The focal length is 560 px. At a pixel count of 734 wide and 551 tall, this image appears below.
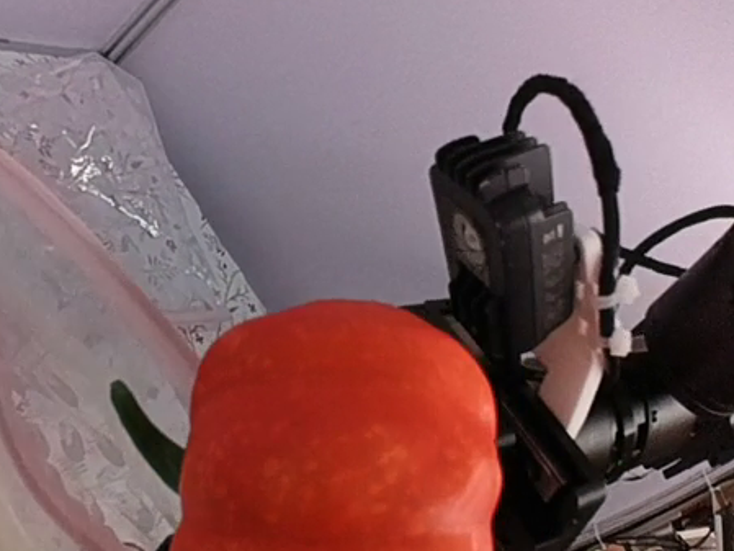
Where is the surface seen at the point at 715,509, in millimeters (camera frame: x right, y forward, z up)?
(496, 637, -324)

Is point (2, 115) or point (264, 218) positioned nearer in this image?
point (2, 115)

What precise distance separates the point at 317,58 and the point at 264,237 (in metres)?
0.261

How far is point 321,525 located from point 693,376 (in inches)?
6.46

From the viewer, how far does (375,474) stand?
72 millimetres

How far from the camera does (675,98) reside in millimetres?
589

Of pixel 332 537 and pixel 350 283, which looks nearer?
pixel 332 537

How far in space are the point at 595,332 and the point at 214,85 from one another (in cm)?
72.7

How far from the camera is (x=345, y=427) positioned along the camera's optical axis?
74mm

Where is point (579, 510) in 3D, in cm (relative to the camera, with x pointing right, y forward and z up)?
(6.0, 14.0, -6.5)

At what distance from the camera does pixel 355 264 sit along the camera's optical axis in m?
0.747

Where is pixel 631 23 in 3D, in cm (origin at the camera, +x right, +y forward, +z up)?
(32.8, 58.5, 30.5)

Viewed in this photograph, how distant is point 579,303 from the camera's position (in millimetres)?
140

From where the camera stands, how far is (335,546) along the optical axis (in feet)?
0.224

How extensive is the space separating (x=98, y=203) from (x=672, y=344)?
1.836 feet

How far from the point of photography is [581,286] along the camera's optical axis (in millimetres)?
137

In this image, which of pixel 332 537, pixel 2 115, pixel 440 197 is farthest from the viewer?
pixel 2 115

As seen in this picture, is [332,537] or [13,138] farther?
[13,138]

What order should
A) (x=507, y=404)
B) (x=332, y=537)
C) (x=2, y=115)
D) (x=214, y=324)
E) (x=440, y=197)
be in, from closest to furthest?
(x=332, y=537), (x=440, y=197), (x=507, y=404), (x=2, y=115), (x=214, y=324)

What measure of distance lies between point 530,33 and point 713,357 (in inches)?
22.27

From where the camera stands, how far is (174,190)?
698 millimetres

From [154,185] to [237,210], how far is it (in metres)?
0.141

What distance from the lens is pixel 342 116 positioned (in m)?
0.711
